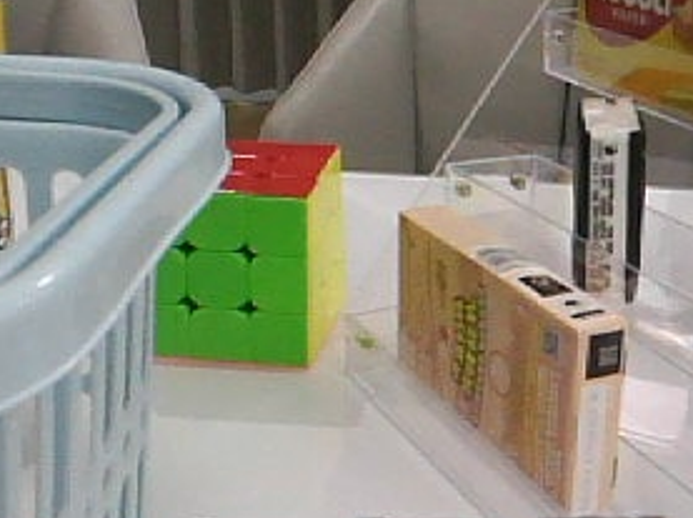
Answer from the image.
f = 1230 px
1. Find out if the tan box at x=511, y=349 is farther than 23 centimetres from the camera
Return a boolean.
true
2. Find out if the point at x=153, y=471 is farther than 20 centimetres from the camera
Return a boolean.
true
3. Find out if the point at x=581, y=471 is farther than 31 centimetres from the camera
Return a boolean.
true
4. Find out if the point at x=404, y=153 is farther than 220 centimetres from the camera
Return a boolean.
false
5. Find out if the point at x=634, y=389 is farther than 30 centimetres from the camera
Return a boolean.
true
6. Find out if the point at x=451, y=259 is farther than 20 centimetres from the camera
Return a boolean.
true
